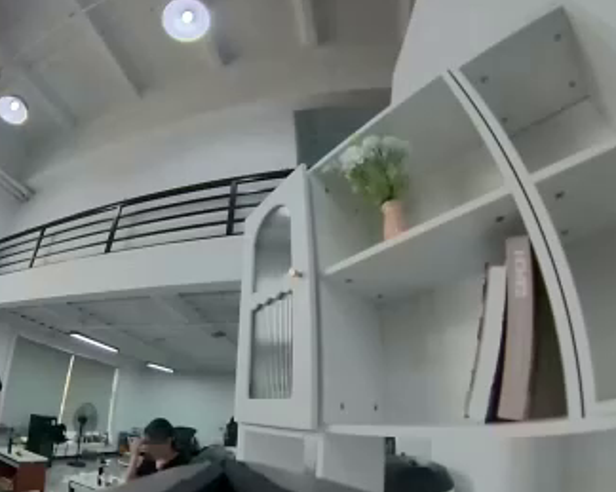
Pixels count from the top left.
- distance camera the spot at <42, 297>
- 2.37 m
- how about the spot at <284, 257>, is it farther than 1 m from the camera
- No
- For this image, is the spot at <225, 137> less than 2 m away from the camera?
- No
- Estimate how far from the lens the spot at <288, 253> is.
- 0.74 m
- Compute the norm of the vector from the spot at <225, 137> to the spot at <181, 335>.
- 2.84 m
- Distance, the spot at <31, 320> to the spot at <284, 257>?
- 5.43 m
